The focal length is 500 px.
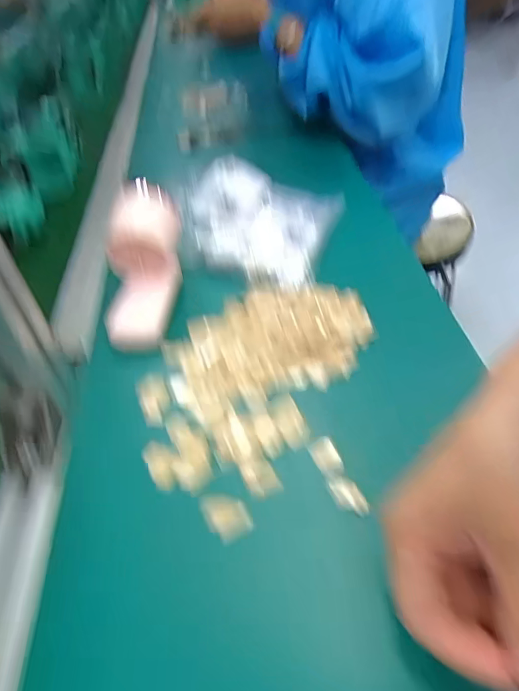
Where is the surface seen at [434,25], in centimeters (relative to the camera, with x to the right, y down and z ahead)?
(21.8, -39.9, 62.1)

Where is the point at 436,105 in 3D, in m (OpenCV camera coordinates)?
(0.249, -0.338, 0.703)

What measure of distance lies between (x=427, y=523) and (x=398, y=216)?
72.6 centimetres

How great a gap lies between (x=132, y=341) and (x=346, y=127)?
1.460 ft

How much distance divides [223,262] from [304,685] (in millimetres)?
505

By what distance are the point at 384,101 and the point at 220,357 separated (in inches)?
17.92

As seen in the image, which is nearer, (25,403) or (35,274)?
(25,403)

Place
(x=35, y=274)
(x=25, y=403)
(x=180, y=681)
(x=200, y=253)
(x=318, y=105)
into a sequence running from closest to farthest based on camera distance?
(x=25, y=403), (x=200, y=253), (x=180, y=681), (x=318, y=105), (x=35, y=274)

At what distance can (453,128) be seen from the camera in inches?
29.74

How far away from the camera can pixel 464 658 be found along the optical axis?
0.664ft

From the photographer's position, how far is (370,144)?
2.300 feet

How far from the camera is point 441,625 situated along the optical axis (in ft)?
0.684

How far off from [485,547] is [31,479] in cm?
27.9

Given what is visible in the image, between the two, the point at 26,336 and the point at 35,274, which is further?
the point at 35,274

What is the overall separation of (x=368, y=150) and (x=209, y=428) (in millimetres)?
532

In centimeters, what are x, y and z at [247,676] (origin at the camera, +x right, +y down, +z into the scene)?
(-1.5, 39.0, 58.8)

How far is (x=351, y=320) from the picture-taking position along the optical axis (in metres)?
0.402

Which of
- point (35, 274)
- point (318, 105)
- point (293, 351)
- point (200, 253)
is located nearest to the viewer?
point (293, 351)

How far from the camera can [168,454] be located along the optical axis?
0.326 metres

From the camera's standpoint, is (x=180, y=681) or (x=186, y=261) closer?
(x=186, y=261)

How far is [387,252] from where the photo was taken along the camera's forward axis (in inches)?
36.70

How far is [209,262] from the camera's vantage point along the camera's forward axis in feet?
1.567

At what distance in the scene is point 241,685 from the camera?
58.5 centimetres
